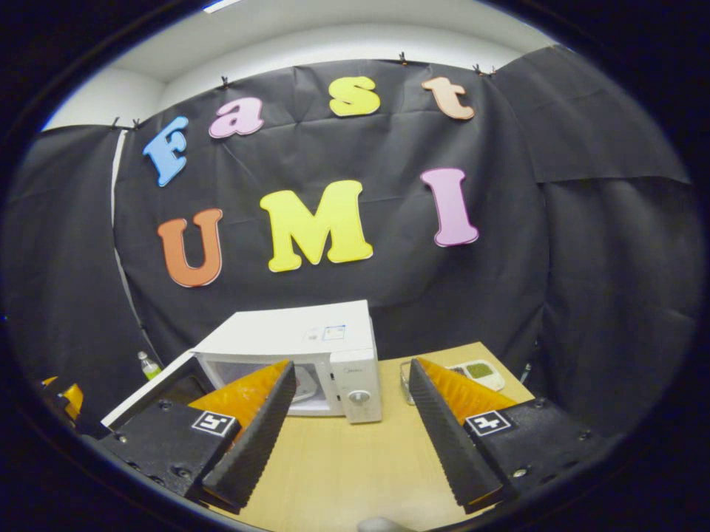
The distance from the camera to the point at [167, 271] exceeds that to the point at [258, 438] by 71cm.
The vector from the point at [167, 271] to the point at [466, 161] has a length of 130cm.
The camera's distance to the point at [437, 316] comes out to 82cm.
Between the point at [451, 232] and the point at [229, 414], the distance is 83cm.
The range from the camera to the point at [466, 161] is 71cm.
